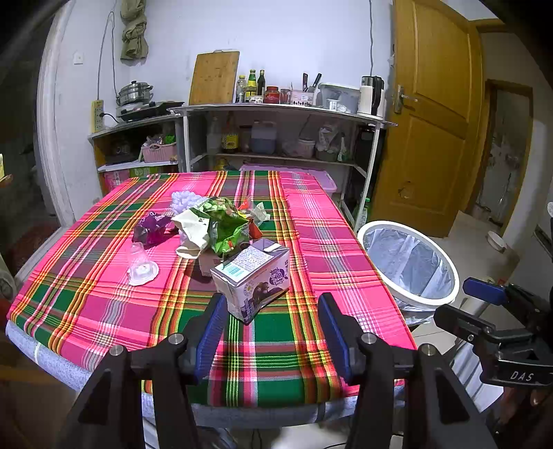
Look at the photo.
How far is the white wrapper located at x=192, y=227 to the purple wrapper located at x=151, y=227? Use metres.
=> approximately 0.114 metres
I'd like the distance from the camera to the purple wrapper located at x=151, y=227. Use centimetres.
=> approximately 26.8 centimetres
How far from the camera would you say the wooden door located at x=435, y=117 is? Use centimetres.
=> approximately 86.4 centimetres
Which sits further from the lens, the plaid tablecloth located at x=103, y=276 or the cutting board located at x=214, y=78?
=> the cutting board
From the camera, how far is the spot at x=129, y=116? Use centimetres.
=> approximately 86.5 centimetres
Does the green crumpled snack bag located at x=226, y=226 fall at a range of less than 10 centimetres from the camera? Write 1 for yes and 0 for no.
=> 0
